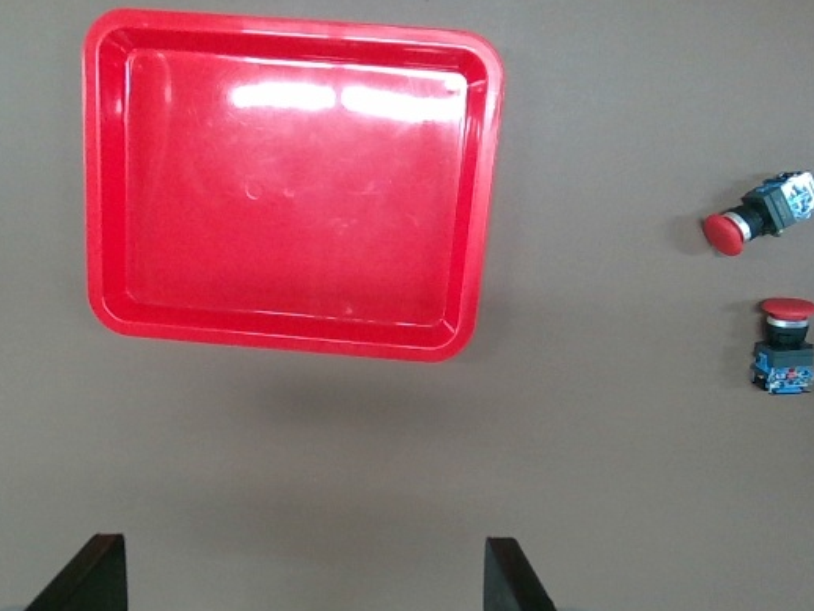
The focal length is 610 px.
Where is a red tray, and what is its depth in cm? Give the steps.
Location: (289, 170)
Edges: (87, 169), (488, 199)
Apparent size = sqrt((488 - 87)^2 + (199 - 169)^2) = 402 px
Actual size ≈ 32.6 cm
Depth = focal length * actual size / apparent size = 610 * 32.6 / 402 = 49.5 cm
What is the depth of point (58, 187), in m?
0.528
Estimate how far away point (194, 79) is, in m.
0.502
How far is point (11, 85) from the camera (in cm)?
51.0
